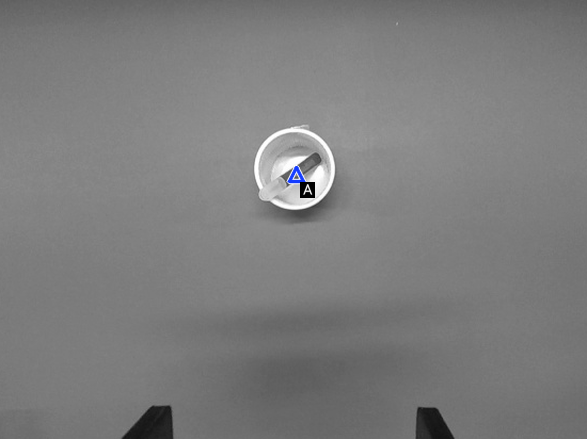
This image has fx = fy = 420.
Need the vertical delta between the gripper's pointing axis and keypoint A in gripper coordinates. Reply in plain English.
Nudge it 5.3 inches up.
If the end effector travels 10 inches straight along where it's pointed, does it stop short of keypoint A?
Yes
